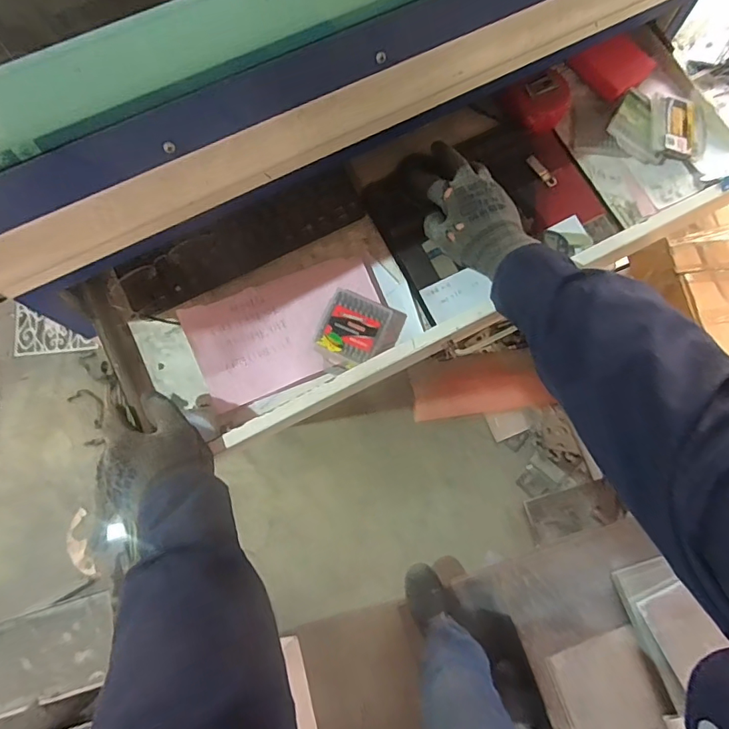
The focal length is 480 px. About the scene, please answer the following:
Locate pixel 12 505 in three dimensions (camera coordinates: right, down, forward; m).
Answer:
(-1.099, 0.435, 1.560)

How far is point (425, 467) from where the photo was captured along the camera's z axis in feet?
5.041

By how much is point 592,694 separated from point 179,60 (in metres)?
1.463

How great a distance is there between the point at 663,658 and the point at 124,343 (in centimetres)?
135.2

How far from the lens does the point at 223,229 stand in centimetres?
52.6

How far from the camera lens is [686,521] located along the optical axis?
319 millimetres

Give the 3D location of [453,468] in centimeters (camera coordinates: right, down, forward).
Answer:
(28.0, 32.3, 154.1)

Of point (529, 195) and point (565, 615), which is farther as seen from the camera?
point (565, 615)

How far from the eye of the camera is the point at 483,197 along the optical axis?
475mm

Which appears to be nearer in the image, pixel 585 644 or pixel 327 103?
pixel 327 103

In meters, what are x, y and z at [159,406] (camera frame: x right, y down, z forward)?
(-0.191, 0.038, 0.459)

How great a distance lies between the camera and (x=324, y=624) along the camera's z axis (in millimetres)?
1428

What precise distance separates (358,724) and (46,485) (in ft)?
3.750

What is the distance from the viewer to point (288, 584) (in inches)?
57.72

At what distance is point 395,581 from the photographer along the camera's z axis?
1.444m

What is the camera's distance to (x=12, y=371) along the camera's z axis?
1.684 meters

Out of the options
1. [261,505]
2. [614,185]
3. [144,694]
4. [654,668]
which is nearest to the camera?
[144,694]

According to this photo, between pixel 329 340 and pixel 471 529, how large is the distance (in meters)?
1.164

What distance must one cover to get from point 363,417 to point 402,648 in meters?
0.637

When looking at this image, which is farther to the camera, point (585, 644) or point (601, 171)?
point (585, 644)

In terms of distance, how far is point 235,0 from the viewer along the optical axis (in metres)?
0.295

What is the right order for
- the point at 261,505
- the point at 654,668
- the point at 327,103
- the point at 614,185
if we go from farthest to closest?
1. the point at 261,505
2. the point at 654,668
3. the point at 614,185
4. the point at 327,103
